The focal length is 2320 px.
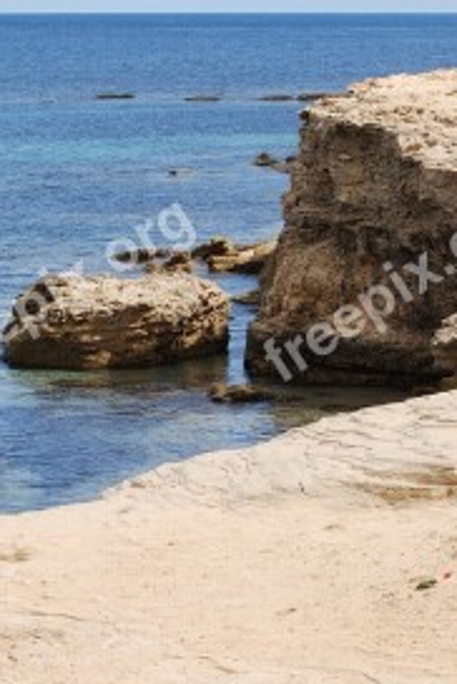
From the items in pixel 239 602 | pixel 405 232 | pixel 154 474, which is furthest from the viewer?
pixel 405 232

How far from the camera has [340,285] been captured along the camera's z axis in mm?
52825

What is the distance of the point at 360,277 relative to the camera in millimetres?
52221

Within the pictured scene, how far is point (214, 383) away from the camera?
5316 centimetres

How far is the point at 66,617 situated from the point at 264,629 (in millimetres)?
1590

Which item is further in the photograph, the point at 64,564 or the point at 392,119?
the point at 392,119

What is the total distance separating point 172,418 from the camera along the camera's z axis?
160ft

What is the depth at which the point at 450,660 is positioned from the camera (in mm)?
17974

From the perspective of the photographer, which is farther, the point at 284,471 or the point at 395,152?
the point at 395,152

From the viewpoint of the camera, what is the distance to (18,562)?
65.4 feet

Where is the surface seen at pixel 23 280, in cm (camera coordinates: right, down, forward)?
(-614, -185, 6963)

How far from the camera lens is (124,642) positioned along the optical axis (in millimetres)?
18107

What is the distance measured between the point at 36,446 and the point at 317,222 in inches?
434

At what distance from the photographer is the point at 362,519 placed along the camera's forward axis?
70.7ft

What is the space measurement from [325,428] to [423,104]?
31.1 m

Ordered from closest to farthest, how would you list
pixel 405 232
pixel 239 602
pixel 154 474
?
pixel 239 602, pixel 154 474, pixel 405 232

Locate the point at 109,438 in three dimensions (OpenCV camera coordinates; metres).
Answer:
(-2.39, 1.94, 46.54)

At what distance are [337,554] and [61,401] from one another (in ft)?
100

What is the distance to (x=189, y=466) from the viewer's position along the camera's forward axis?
2260cm

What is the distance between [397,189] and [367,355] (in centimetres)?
402

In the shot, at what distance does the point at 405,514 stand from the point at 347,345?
99.6 ft

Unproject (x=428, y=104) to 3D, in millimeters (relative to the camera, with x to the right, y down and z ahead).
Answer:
(4570, -5439, 53668)
